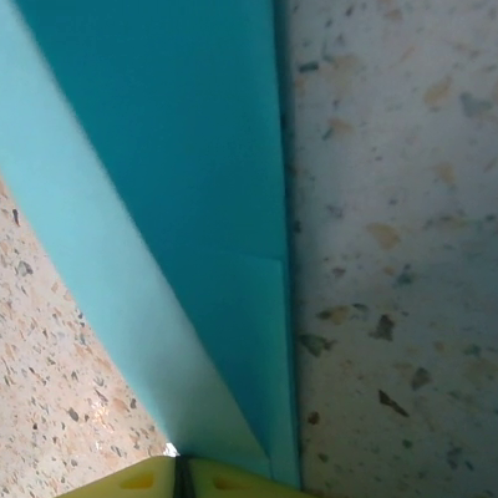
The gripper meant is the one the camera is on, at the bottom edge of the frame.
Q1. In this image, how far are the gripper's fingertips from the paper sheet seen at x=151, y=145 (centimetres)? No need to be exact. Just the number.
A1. 6

